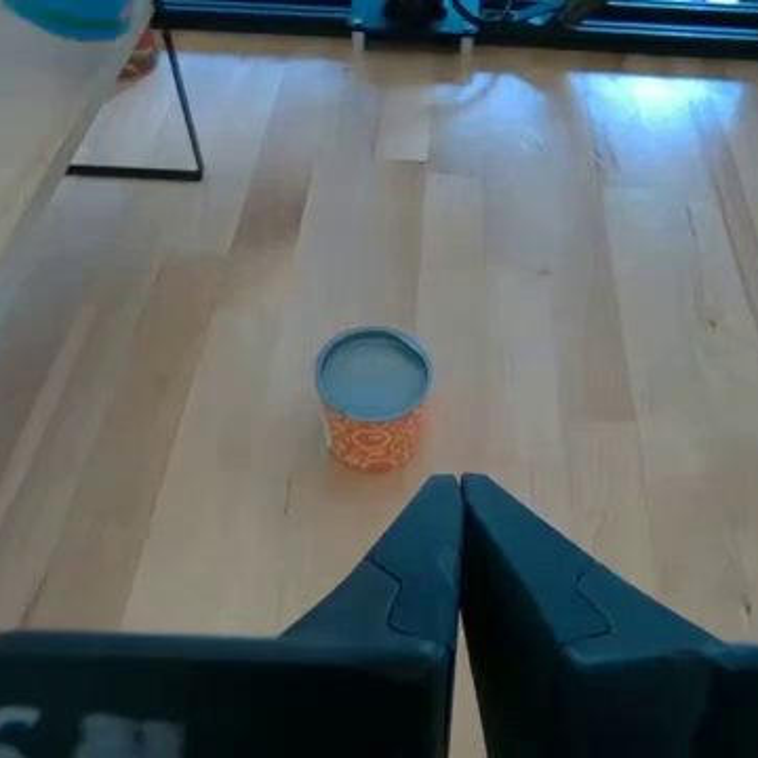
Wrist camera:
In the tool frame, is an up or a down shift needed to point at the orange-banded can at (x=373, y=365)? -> down
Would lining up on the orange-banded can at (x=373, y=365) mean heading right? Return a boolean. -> false
